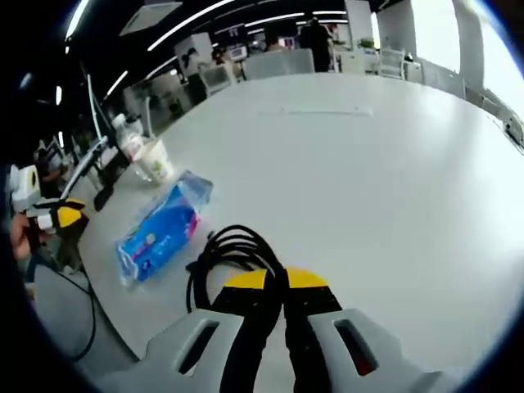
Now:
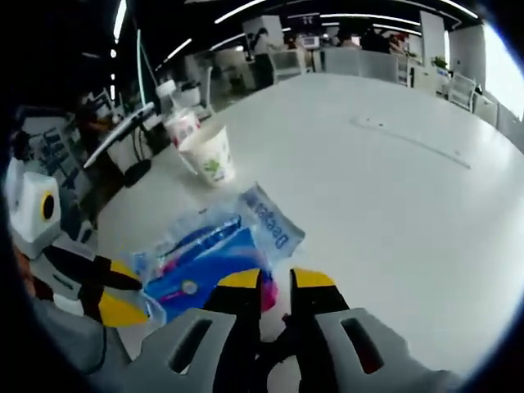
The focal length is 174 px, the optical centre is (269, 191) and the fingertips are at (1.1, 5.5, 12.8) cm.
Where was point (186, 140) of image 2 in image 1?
[137, 154]
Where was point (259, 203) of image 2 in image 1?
[187, 178]
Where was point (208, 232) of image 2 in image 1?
[159, 206]
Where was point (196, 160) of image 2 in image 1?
[146, 165]
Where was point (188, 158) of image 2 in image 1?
[141, 164]
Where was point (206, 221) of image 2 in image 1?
[157, 202]
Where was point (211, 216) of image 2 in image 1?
[160, 198]
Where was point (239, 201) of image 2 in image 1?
[176, 183]
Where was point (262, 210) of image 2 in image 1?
[188, 181]
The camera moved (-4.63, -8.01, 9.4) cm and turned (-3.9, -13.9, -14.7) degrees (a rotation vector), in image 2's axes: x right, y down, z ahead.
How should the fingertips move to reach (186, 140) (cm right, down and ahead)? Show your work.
Match in image 1: (137, 154)
Lens distortion: too large to triangulate
Depth by eye ≈ 23.6 cm
Right of the camera ≈ -12.8 cm
Down from the camera ≈ -7.8 cm
Offset = (right, down, depth) - fingertips = (-12.8, -7.8, 23.6) - (1.1, 5.5, 12.8) = (-13.9, -13.3, 10.8) cm
Between the fingers? no
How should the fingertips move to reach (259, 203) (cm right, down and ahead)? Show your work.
Match in image 1: (187, 178)
Lens distortion: too large to triangulate
Depth by eye ≈ 19.5 cm
Right of the camera = (x - centre x) × depth / focal length = (259 - 269) × 19.5 / 174 = -1.1 cm
Down from the camera = (y - centre y) × depth / focal length = (203 - 191) × 19.5 / 174 = 1.3 cm
Offset = (right, down, depth) - fingertips = (-1.1, 1.3, 19.5) - (1.1, 5.5, 12.8) = (-2.2, -4.2, 6.7) cm
Between the fingers? no
